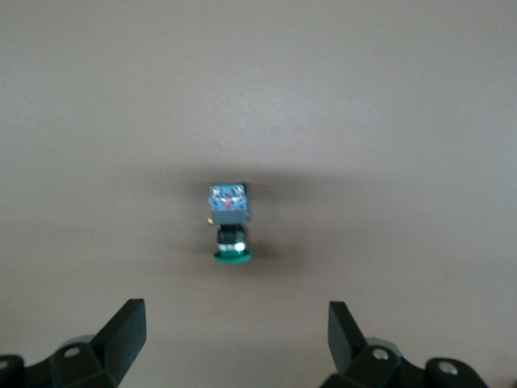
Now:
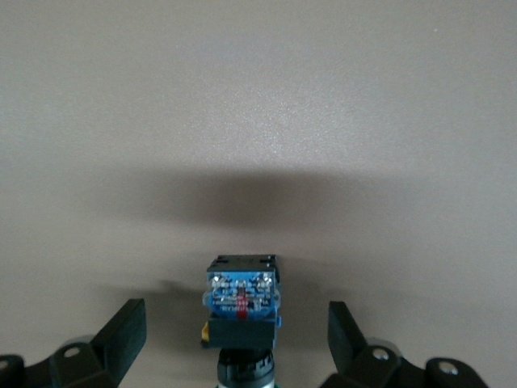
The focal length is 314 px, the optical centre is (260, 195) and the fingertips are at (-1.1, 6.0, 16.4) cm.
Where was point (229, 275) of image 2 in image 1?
[221, 188]
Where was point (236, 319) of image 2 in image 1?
[225, 210]
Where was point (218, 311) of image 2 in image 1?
[216, 206]
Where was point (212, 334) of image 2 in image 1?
[213, 216]
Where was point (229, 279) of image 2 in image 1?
[221, 190]
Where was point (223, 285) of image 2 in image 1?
[218, 193]
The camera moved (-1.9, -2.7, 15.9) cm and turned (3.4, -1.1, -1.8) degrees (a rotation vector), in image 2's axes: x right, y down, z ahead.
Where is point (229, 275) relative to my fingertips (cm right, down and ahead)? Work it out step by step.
In image 1: (221, 188)
Lens distortion: small
With the camera's turn undone = (221, 188) rotated by (-3.4, 1.1, 1.8) degrees = (227, 206)
Parallax in y = 206 - 275 = -69 px
Pixels from centre = 206 - 195 = 11 px
Depth = (focal length · move down - pixels from centre · move ahead) / parallax = (314 · (-2.7) - 11 · 15.9) / (-69) = (-847.8 - 174.9) / (-69) = -1022.7 / (-69) = 14.8 cm
Right of the camera = (x - centre x) · depth / focal length = (229 - 260) · 14.8 / 314 = -1.5 cm
Down from the camera = (y - centre y) · depth / focal length = (275 - 195) · 14.8 / 314 = 3.8 cm
From the fingertips = (right, down, depth) - fingertips = (-1.5, 3.8, 14.8) - (-1.1, 6.0, 16.4) = (-0.4, -2.2, -1.6) cm
If I closed now, would that point be between the fingertips? no
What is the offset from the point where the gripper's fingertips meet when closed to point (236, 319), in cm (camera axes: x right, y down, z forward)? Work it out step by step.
In image 1: (225, 210)
Lens distortion: small
With the camera's turn undone = (225, 210) rotated by (-3.4, 1.1, 1.8) degrees = (230, 228)
Parallax in y = 228 - 319 = -91 px
Pixels from centre = 228 - 195 = 33 px
Depth = (focal length · move down - pixels from centre · move ahead) / parallax = (314 · (-2.7) - 33 · 15.9) / (-91) = (-847.8 - 524.7) / (-91) = -1372.5 / (-91) = 15.1 cm
Right of the camera = (x - centre x) · depth / focal length = (236 - 260) · 15.1 / 314 = -1.2 cm
Down from the camera = (y - centre y) · depth / focal length = (319 - 195) · 15.1 / 314 = 6.0 cm
From the fingertips = (right, down, depth) - fingertips = (-1.2, 6.0, 15.1) - (-1.1, 6.0, 16.4) = (-0.1, 0.0, -1.3) cm
If I closed now, would that point be between the fingertips? yes
